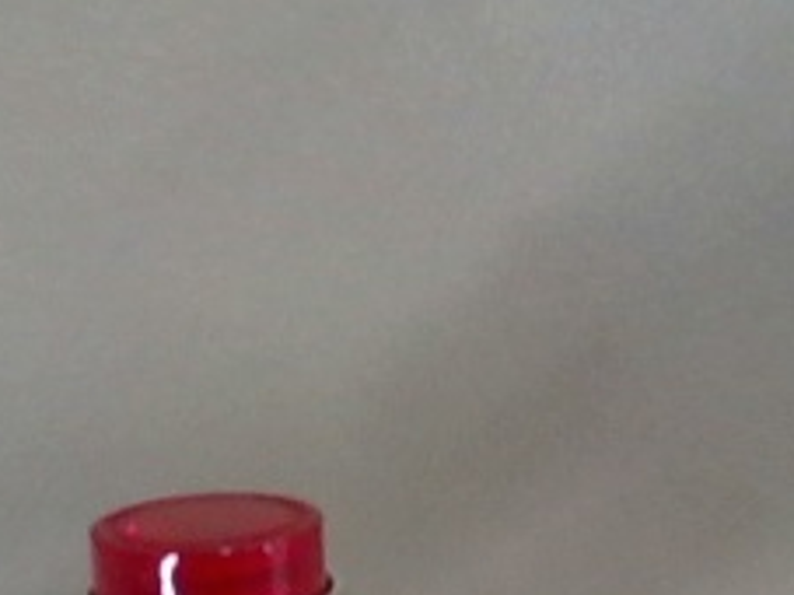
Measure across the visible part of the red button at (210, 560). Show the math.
Physical size ≈ 2.3 cm
Opposite edges: (92, 560), (323, 560)
Apparent size = 323 - 92 = 231 px
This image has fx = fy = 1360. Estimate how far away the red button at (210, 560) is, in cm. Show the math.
Depth = focal length · physical size / apparent size = 1360 · 2.3 / 231 = 13.5 cm
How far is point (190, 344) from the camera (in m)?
0.235
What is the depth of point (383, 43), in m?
0.225
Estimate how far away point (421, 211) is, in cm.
23.1
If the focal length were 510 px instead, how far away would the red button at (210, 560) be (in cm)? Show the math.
Depth = focal length · physical size / apparent size = 510 · 2.3 / 231 = 5.1 cm
